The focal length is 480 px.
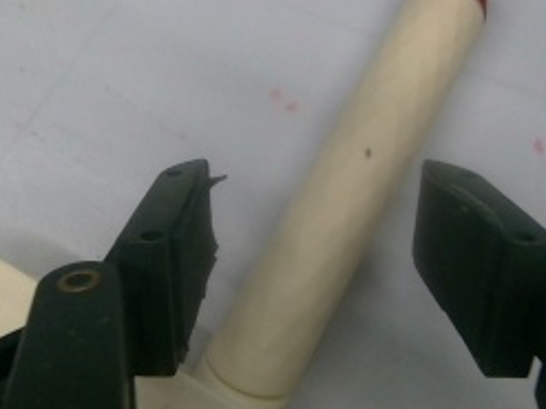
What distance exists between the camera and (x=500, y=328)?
7.4cm

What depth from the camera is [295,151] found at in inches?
5.19

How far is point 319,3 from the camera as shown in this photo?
15.0 centimetres

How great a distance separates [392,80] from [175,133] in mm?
60

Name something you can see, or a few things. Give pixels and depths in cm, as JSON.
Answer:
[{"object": "cream handle", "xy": [361, 173], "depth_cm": 11.4}]

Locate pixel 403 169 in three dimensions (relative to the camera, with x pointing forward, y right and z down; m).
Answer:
(0.120, 0.033, -0.009)

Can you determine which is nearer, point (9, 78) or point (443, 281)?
point (443, 281)

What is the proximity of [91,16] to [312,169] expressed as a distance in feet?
0.288

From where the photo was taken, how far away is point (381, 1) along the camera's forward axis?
0.150m

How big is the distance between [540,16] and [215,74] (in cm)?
10.4

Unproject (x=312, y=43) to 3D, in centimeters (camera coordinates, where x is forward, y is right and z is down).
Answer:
(14.5, 1.2, -4.9)

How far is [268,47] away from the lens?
0.144 metres

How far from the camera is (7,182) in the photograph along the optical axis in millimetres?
129

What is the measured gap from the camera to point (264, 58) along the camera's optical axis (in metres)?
0.142

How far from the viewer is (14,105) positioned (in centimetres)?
13.7

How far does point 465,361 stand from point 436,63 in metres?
0.074

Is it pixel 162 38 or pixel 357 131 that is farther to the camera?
pixel 162 38

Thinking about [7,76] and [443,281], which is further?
[7,76]
